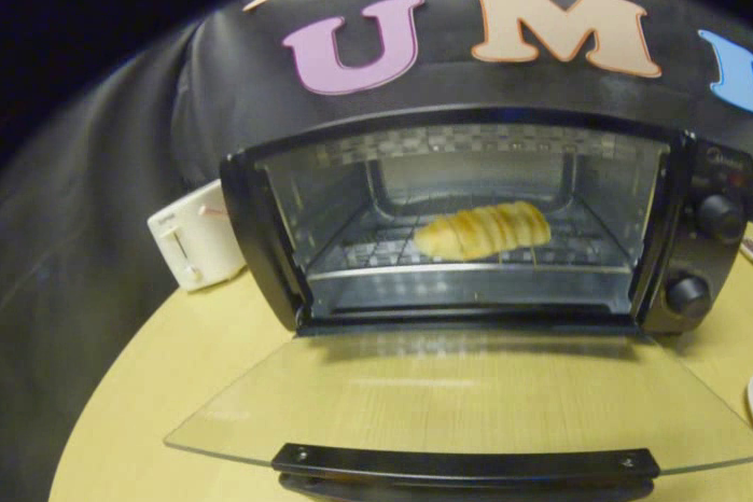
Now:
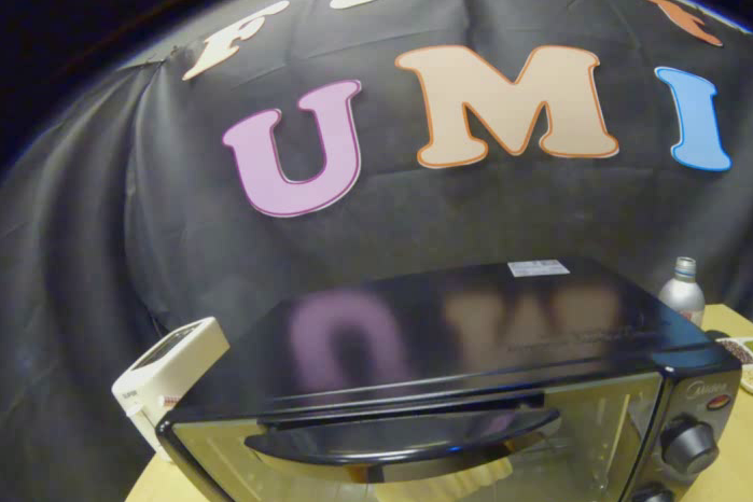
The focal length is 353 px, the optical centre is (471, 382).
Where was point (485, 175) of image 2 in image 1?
[534, 72]
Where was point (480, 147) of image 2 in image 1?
[531, 50]
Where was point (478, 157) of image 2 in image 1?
[529, 58]
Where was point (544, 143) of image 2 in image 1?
[591, 57]
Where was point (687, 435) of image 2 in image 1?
[713, 200]
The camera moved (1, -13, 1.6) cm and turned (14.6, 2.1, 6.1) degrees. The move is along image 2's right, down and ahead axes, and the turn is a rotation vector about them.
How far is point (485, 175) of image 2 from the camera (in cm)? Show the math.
In image 1: (534, 72)
Lens distortion: too large to triangulate
Estimated depth ≈ 50.3 cm
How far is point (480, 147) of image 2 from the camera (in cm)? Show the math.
In image 1: (531, 50)
Lens distortion: too large to triangulate
Estimated depth ≈ 46.6 cm
